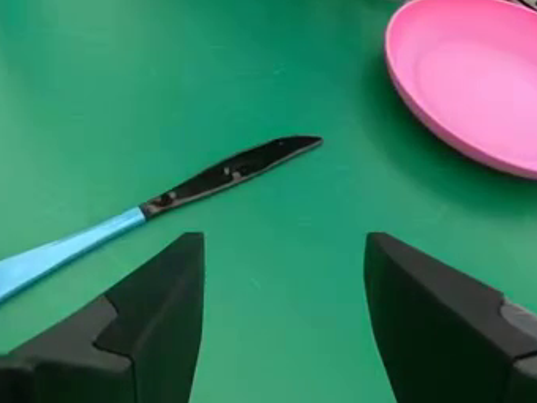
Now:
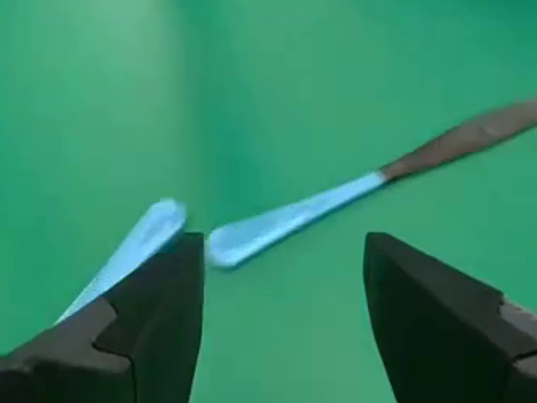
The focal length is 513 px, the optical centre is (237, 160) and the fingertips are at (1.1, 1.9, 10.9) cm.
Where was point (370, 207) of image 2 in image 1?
[132, 244]
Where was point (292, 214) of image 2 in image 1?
[49, 254]
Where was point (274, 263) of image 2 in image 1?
[24, 308]
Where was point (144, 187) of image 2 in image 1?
out of view
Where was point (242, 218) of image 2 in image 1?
out of view
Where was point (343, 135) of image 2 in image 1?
[109, 171]
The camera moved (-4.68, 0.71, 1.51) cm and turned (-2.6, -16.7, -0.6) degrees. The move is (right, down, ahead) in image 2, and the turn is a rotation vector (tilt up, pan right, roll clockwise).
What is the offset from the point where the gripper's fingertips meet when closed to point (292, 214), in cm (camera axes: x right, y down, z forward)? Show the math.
Same point in image 1: (49, 254)
Lens distortion: small
With the camera's turn undone = (49, 254) rotated by (2.6, 16.7, 0.6) degrees = (206, 224)
Disparity in x = 206 - 292 = -86 px
Pixels from centre = 206 - 237 = -31 px
Depth = (focal length * move right - pixels from centre * move ahead) / disparity = (513 * (-4.68) - (-31) * 1.51) / (-86) = (-2400.84 - (-46.81)) / (-86) = -2354.03 / (-86) = 27.4 cm
Right of the camera = (x - centre x) * depth / focal length = (292 - 237) * 27.4 / 513 = 2.9 cm
Down from the camera = (y - centre y) * depth / focal length = (214 - 160) * 27.4 / 513 = 2.9 cm
Offset = (right, down, depth) - fingertips = (2.9, 2.9, 27.4) - (1.1, 1.9, 10.9) = (1.8, 1.0, 16.5) cm
Would the fingertips close on that exact spot? no
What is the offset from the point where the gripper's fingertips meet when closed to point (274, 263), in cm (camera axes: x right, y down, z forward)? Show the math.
Same point in image 1: (24, 308)
Lens distortion: small
With the camera's turn undone = (24, 308) rotated by (2.6, 16.7, 0.6) degrees = (185, 272)
Disparity in x = 185 - 274 = -89 px
Pixels from centre = 185 - 237 = -52 px
Depth = (focal length * move right - pixels from centre * move ahead) / disparity = (513 * (-4.68) - (-52) * 1.51) / (-89) = (-2400.84 - (-78.52)) / (-89) = -2322.32 / (-89) = 26.1 cm
Right of the camera = (x - centre x) * depth / focal length = (274 - 237) * 26.1 / 513 = 1.9 cm
Down from the camera = (y - centre y) * depth / focal length = (263 - 160) * 26.1 / 513 = 5.2 cm
Offset = (right, down, depth) - fingertips = (1.9, 5.2, 26.1) - (1.1, 1.9, 10.9) = (0.8, 3.3, 15.2) cm
Would the fingertips close on that exact spot? no
